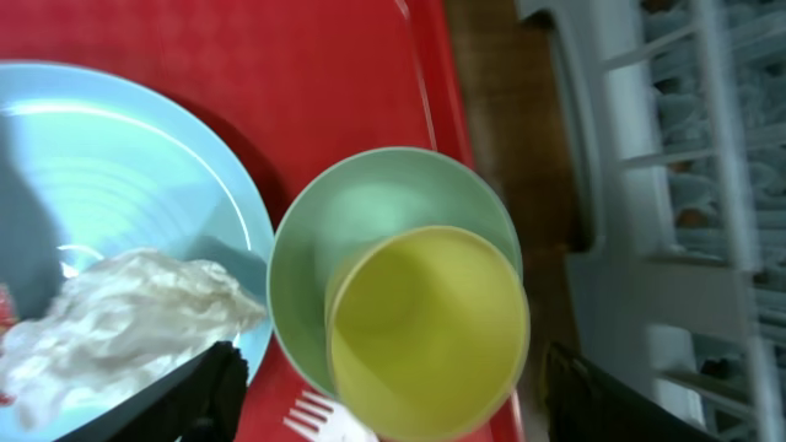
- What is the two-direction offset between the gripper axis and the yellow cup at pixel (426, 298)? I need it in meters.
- Right by 0.017 meters, then down by 0.050 meters
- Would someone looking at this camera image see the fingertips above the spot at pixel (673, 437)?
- Yes
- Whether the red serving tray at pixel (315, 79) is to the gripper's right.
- No
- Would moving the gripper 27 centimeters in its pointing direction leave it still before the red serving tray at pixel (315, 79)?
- No
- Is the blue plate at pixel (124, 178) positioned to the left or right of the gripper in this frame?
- Left
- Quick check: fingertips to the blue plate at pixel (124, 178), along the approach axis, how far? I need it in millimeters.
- ~106 millimeters
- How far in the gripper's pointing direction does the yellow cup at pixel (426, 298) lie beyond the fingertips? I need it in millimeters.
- ~91 millimeters
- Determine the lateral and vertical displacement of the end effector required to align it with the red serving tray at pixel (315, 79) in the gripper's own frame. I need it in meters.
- Left by 0.042 meters, then up by 0.047 meters
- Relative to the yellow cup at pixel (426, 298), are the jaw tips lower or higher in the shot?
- Lower
